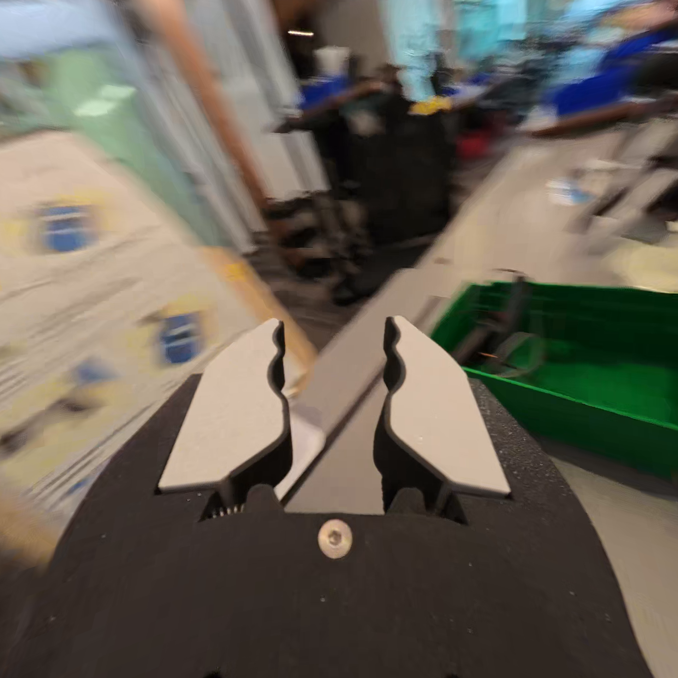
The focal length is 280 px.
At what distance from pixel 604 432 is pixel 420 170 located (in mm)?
1440

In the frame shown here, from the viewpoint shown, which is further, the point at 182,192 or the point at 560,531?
the point at 182,192

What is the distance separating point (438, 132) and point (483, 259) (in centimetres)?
89.1

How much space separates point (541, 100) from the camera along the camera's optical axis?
445.4 centimetres

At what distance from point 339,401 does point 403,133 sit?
139.2 cm

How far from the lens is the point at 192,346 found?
33.6cm

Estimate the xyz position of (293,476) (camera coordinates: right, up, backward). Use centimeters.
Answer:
(-7.2, -21.7, -44.7)

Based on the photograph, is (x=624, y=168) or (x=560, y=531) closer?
(x=560, y=531)

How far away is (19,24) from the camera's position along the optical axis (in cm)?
231.4

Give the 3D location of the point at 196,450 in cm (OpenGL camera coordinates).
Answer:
(-3.4, -2.6, -6.8)

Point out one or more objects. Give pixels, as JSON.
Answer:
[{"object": "bin", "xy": [587, 403]}]

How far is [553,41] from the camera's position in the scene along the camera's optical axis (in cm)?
415.9

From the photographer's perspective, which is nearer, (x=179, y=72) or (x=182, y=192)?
(x=179, y=72)

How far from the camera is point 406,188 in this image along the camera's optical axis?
4.766 feet

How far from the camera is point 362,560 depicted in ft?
0.15

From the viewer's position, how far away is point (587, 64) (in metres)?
3.59

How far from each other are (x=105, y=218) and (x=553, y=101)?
6.362ft

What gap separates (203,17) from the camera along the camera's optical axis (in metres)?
3.80
